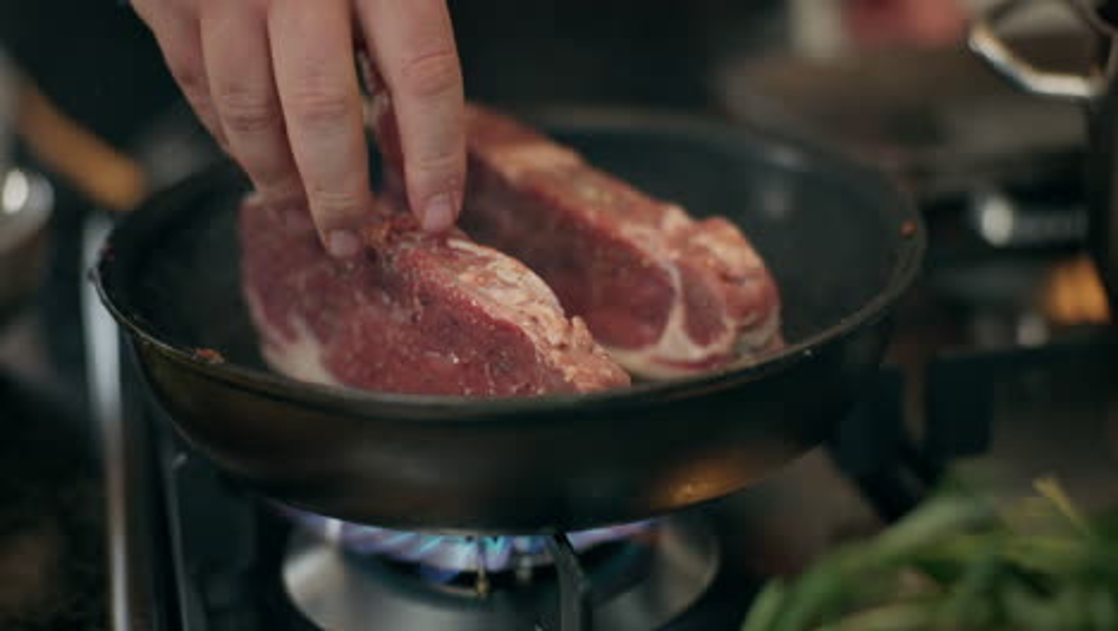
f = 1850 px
From where the picture was taken, the second steak at x=619, y=254 is about 660 millimetres away.
From where the picture was taken, point x=223, y=395 is about 554 millimetres away.
From where the picture was taken, the cast iron pan at x=541, y=436 is about 535 millimetres away.
From where the picture was taken, the raw steak at x=412, y=314 is about 612 millimetres away.
From where the picture was taken, point x=837, y=127 is about 874 millimetres away.
From where the picture was taken, point x=808, y=218 is about 720 millimetres away.
